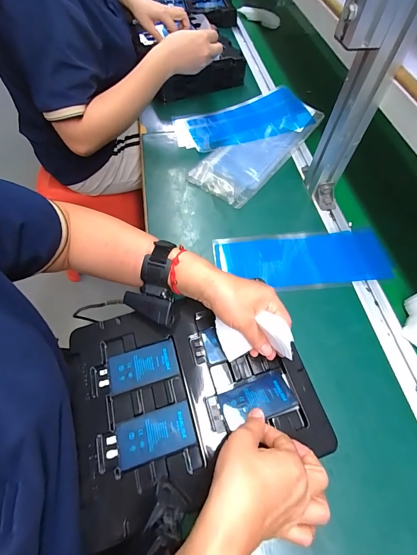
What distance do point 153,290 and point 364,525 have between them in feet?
1.068

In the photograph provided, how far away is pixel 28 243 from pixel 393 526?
45.2 cm

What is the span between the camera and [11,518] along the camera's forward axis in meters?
0.228

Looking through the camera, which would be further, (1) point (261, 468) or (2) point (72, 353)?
(2) point (72, 353)

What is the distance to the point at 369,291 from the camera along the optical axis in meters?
0.462

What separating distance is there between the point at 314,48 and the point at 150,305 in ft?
3.089

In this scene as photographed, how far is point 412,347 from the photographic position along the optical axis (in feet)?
1.392

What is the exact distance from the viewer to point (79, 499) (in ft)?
1.109

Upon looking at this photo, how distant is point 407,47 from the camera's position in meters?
0.313

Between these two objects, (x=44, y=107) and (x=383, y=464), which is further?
(x=44, y=107)

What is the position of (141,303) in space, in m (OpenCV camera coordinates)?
(-0.085, 0.029, 0.392)

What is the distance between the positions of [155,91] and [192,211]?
0.263 m

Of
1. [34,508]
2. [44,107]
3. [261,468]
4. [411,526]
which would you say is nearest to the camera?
[34,508]

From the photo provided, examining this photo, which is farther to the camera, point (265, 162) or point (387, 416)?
point (265, 162)

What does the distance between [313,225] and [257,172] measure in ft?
0.452

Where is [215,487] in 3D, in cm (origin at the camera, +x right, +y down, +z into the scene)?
(0.6, 16.7, 27.8)

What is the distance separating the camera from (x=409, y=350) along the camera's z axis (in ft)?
1.387

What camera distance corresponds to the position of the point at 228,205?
1.696ft

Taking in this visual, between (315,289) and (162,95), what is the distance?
1.758 feet

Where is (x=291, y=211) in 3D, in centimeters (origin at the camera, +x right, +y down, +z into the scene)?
(14.6, -11.9, 52.2)

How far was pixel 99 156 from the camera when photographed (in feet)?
2.359

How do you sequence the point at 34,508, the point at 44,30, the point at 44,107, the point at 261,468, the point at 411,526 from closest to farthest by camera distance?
1. the point at 34,508
2. the point at 261,468
3. the point at 411,526
4. the point at 44,30
5. the point at 44,107

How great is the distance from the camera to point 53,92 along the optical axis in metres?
0.455
